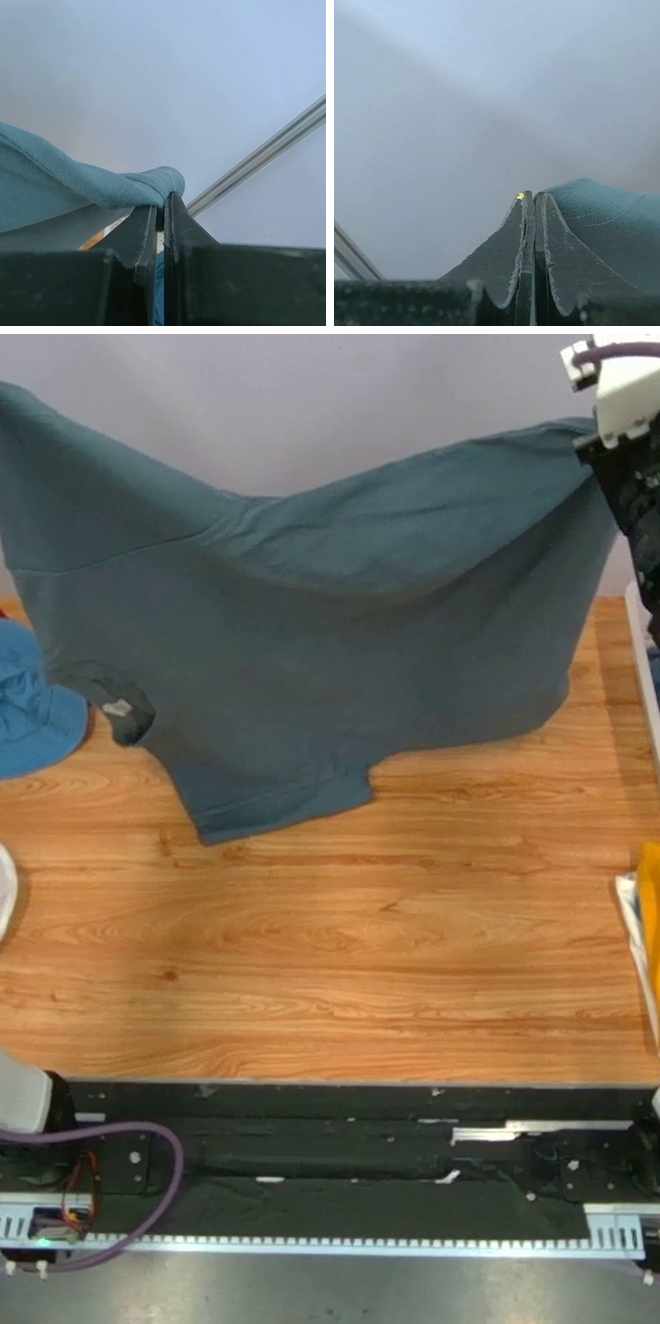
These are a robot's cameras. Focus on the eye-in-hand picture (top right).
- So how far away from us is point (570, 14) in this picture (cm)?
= 52.7
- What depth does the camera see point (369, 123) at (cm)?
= 58.6
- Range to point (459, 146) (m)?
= 0.629
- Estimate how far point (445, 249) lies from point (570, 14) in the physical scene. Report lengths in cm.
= 44.3
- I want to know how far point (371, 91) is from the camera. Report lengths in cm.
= 55.8
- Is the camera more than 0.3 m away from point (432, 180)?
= Yes.
